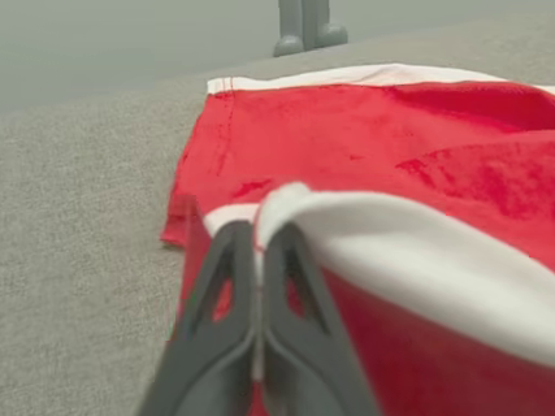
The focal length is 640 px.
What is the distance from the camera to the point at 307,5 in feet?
2.502

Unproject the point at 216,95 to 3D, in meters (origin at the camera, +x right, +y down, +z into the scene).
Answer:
(-0.034, -0.064, 0.356)

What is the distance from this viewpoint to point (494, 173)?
26.3cm

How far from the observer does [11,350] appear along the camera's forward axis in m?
0.225

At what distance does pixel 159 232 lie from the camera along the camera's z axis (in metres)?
0.276

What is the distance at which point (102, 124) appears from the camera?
35.8 cm

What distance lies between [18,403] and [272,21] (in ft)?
2.042

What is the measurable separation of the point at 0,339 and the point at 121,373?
2.04 inches

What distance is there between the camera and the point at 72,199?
298mm

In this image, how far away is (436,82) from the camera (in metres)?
0.339

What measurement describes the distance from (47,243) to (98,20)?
469 mm

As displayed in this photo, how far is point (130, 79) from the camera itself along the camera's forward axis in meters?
0.721

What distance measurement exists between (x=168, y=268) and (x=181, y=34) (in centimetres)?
51.7

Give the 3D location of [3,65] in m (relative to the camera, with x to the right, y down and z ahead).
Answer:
(-0.295, -0.155, 0.661)

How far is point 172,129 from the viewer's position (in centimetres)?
34.8

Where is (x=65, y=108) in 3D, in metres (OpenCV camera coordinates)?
(-0.129, -0.061, 0.377)

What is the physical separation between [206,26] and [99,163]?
0.442m
